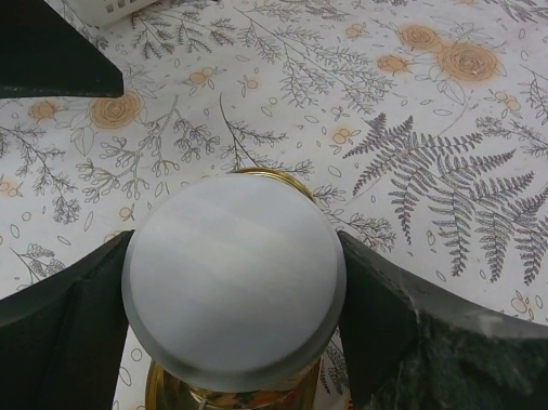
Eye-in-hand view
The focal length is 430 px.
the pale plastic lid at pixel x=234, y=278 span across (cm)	6.2
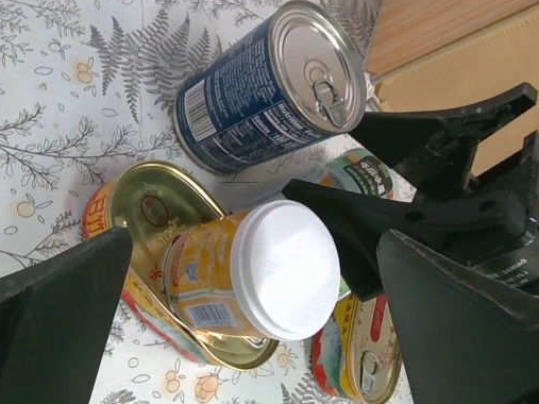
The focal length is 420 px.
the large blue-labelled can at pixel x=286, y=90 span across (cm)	7.6
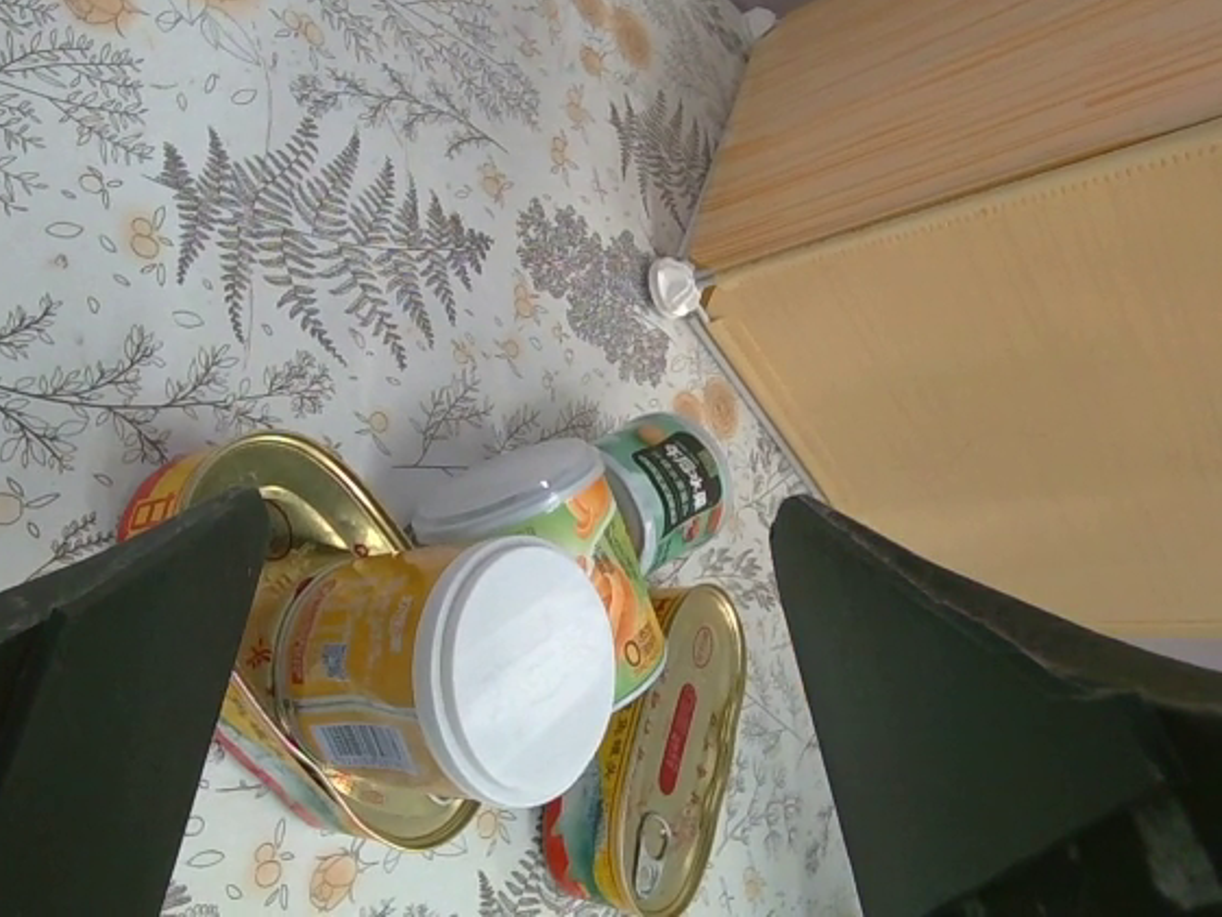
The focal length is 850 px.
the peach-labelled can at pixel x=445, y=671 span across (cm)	5.8
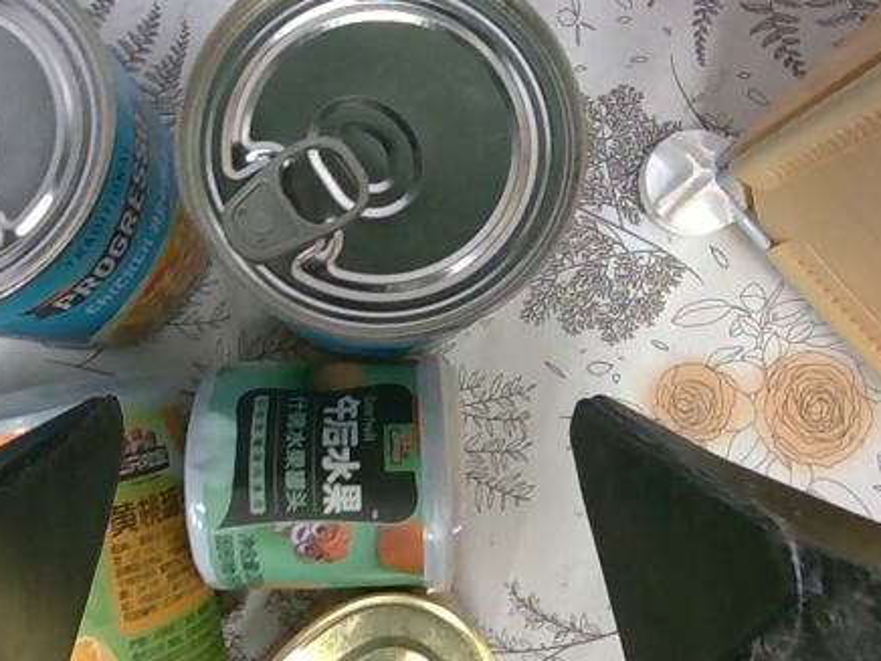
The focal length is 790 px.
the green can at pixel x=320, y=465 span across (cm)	7.0
